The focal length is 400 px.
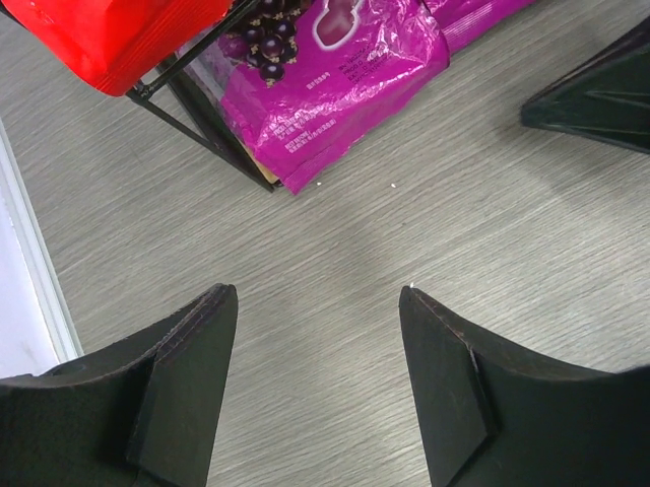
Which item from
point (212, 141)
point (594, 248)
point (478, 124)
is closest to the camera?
point (212, 141)

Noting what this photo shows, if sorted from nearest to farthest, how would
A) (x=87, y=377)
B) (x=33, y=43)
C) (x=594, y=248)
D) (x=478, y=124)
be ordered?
(x=87, y=377) → (x=594, y=248) → (x=478, y=124) → (x=33, y=43)

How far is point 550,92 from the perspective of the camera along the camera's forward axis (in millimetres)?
221

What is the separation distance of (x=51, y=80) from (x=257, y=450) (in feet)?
1.243

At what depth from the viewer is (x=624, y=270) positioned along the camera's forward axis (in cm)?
25.3

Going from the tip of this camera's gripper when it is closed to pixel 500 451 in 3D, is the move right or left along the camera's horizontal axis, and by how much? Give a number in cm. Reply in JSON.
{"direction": "right", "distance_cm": 3.4}

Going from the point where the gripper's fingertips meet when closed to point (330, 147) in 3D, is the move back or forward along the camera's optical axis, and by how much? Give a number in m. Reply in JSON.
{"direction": "forward", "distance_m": 0.102}

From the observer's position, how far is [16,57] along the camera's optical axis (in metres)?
0.382

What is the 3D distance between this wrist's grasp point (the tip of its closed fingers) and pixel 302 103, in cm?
12.6

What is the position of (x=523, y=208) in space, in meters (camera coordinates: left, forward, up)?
(-0.134, 0.270, 0.025)

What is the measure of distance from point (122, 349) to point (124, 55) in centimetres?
8.9

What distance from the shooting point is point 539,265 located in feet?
0.866

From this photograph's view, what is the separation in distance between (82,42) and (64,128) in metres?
0.308

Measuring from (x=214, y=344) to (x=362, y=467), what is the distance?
20.8 centimetres

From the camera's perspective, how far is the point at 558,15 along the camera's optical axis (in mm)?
277

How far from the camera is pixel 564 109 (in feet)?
0.732

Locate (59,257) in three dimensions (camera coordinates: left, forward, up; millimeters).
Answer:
(235, 349, -10)

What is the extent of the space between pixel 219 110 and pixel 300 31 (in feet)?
0.235

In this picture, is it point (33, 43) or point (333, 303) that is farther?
point (33, 43)

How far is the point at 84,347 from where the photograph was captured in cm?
33.4

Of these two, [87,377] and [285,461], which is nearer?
[87,377]

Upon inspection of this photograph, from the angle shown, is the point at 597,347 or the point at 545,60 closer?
the point at 597,347

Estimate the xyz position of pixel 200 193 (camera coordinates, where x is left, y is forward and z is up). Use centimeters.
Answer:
(10.2, 32.4, 4.3)

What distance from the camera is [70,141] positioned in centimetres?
35.8

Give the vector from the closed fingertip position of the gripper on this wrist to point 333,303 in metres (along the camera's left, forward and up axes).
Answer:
(-0.009, 0.142, -0.024)

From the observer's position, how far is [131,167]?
1.119 feet

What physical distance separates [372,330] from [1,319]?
12.88 inches
